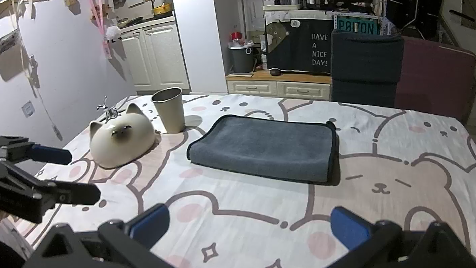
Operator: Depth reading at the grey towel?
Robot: 50.5 centimeters from the camera.
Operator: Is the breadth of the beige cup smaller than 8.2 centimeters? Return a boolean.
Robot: True
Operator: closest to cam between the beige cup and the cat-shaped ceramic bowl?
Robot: The cat-shaped ceramic bowl is closer.
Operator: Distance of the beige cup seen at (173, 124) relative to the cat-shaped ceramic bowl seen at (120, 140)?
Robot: Approximately 14.7 centimeters.
